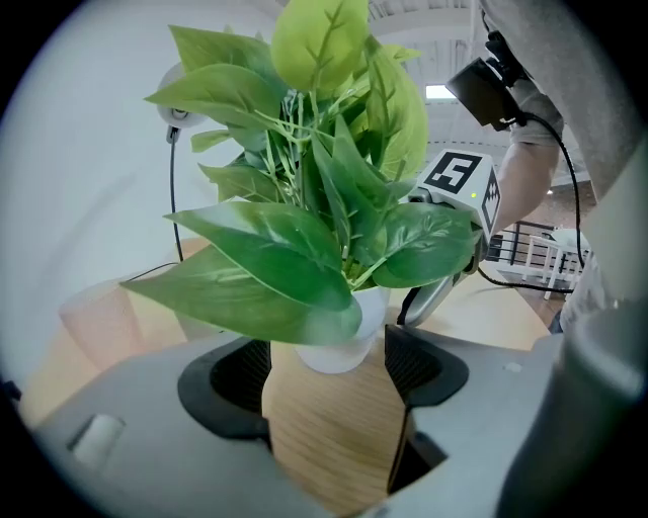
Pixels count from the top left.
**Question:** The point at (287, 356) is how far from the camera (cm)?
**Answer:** 13 centimeters

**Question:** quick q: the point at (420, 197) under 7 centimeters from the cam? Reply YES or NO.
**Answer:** NO

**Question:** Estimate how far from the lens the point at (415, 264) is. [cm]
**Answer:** 8 centimeters

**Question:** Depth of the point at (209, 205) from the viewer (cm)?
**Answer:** 53 centimeters

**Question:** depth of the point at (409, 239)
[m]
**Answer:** 0.09 meters

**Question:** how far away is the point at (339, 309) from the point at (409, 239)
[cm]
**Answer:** 6 centimeters

